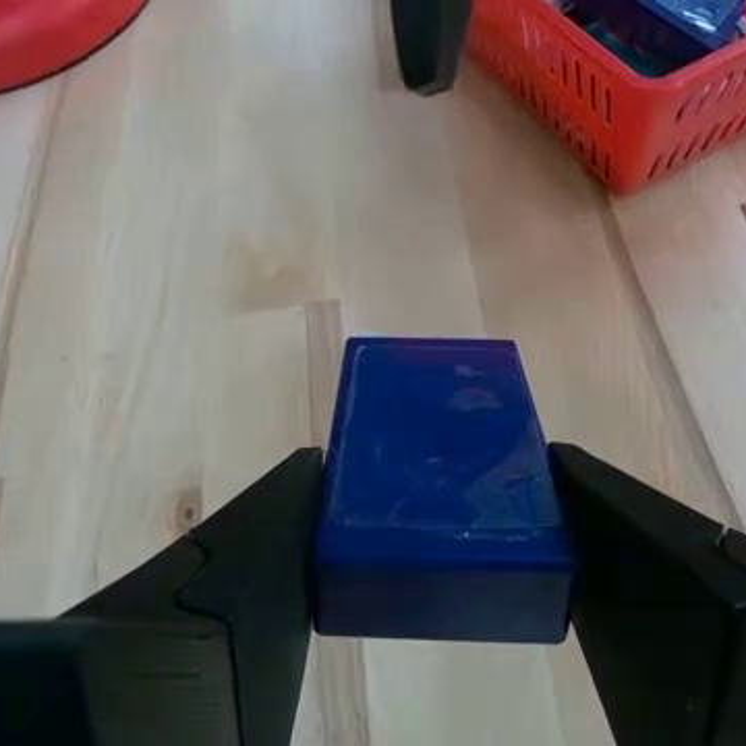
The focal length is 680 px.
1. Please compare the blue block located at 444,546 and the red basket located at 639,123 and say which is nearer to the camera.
the blue block
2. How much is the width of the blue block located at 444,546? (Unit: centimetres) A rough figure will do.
3 cm
